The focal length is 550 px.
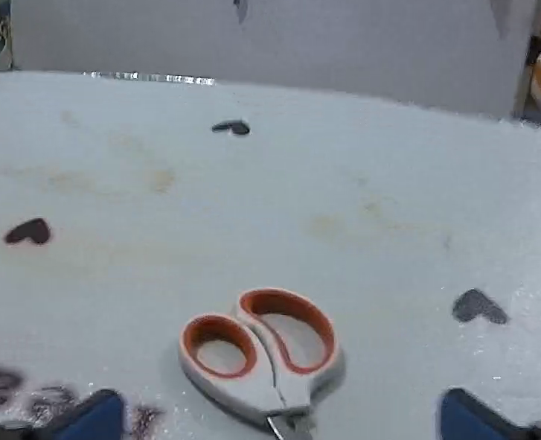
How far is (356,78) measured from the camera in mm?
1090

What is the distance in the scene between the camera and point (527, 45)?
994 millimetres

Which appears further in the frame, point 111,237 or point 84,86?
point 84,86

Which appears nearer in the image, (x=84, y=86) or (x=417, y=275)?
(x=417, y=275)

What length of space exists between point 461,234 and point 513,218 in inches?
1.77

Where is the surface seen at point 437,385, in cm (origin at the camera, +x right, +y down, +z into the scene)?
(6.6, 6.5, 20.6)

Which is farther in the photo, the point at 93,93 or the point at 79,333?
the point at 93,93

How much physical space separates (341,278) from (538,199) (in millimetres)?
167

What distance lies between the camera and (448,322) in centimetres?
23.7

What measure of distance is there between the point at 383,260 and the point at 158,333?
11.7cm

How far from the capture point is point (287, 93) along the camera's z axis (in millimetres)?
466

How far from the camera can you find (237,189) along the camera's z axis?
0.326 meters

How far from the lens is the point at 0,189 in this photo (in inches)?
12.57

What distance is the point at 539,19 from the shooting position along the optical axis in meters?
0.972

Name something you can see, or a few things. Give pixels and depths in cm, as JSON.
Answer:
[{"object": "light tabletop", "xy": [275, 189], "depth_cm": 32.7}]

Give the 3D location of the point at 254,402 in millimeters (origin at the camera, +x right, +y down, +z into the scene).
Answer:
(-6, 64, 188)

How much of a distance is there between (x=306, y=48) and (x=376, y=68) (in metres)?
0.146

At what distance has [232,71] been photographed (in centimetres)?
113.1
